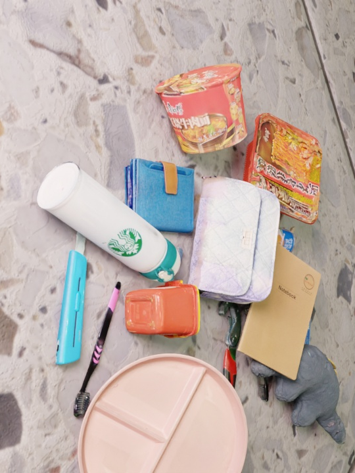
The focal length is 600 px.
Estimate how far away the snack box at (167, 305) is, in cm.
84.8
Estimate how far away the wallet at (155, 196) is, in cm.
90.9
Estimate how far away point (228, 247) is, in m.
0.93
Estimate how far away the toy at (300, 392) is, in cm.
115.6
